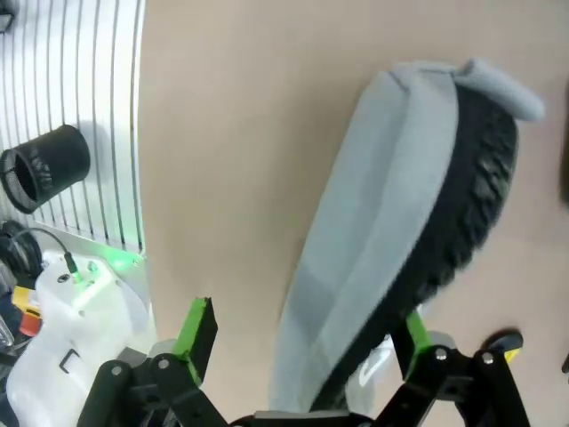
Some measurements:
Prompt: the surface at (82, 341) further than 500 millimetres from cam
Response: No

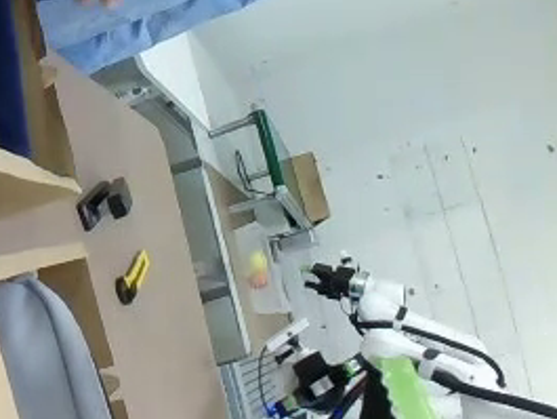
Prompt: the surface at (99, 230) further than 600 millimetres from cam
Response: Yes

